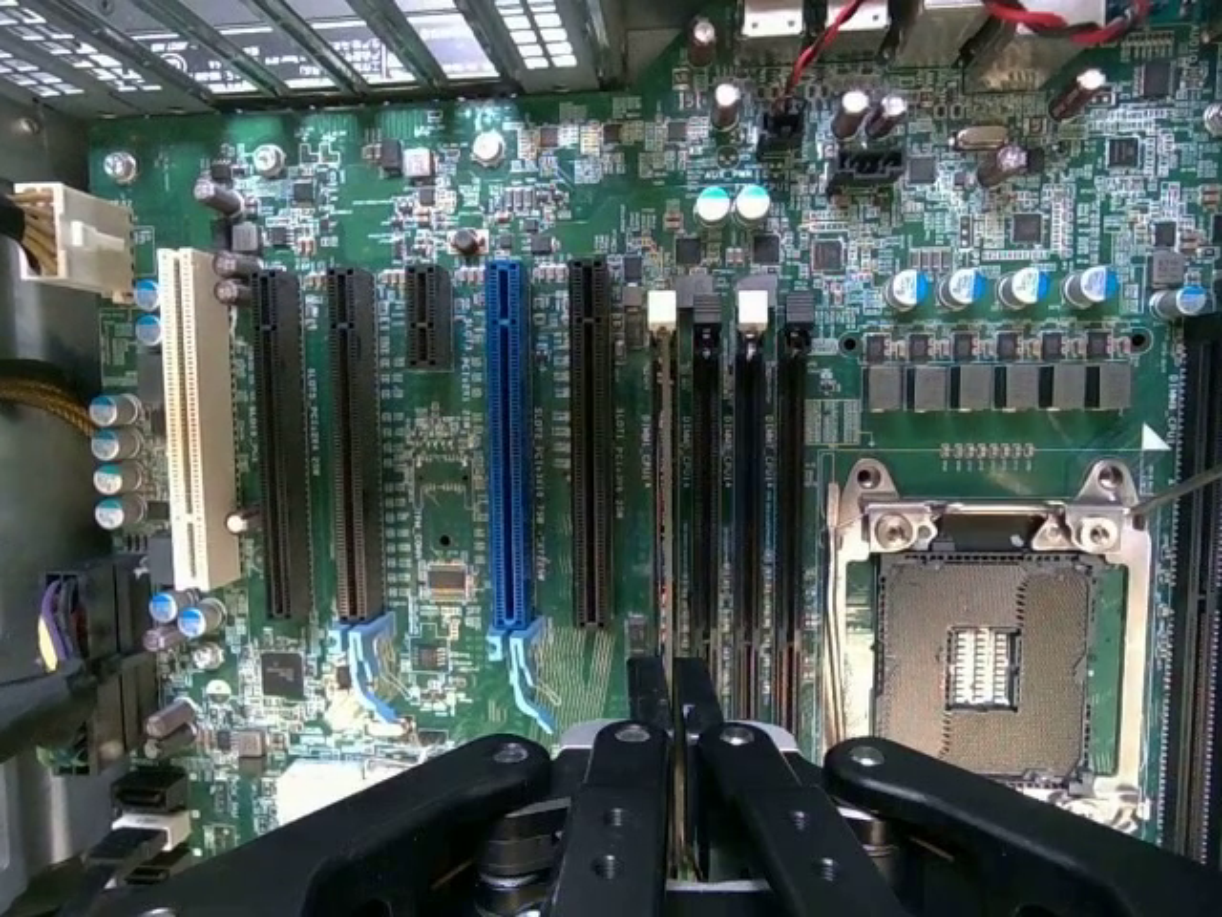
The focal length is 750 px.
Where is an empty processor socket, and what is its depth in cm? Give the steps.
Location: (972, 648)
Endpoints: (881, 661), (1082, 668)
Size in the image = sqrt((1082 - 881)^2 + (668 - 661)^2) = 201 px
Physical size ≈ 4.8 cm
Distance = focal length * physical size / size in the image = 750 * 4.8 / 201 = 17.9 cm
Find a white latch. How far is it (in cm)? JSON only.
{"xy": [665, 306], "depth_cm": 16.9}
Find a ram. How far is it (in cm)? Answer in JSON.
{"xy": [665, 499], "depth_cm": 18.6}
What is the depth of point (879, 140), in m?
0.178
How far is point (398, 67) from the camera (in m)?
0.175
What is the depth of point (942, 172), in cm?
17.8
